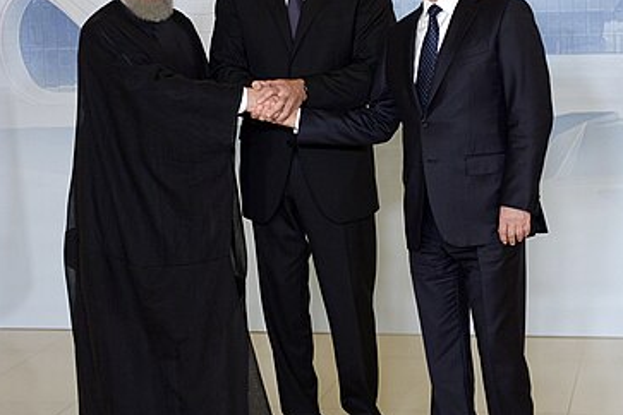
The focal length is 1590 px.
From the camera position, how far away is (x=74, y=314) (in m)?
4.56

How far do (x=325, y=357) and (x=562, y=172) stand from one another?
1.15m

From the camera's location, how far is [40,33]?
21.4 feet

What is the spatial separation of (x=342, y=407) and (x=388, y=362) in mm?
1077

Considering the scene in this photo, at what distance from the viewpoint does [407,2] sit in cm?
615

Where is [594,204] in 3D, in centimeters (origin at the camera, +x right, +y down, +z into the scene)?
(108, -1, 609)

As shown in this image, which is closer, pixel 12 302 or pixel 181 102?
pixel 181 102

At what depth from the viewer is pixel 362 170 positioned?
459cm

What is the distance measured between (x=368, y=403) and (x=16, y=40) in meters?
2.68

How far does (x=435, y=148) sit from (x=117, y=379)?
3.77 ft

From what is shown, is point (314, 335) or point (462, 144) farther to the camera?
point (314, 335)

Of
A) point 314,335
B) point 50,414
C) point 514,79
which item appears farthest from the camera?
point 314,335

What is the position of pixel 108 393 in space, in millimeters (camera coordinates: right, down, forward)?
(-575, 528, 4516)

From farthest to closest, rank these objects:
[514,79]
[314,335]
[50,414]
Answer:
[314,335]
[50,414]
[514,79]

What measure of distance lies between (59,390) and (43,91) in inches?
57.8

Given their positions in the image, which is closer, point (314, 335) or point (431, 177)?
point (431, 177)

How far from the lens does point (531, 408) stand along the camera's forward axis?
4.20m

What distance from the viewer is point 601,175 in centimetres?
607

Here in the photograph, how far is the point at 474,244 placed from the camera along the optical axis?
411cm

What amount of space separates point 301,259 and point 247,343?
0.95ft

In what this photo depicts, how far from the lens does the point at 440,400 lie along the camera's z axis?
4324 mm

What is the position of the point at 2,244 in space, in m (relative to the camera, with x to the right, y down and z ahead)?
(-1.30, 0.15, 6.67)

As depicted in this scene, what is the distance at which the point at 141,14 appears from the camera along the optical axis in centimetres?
445
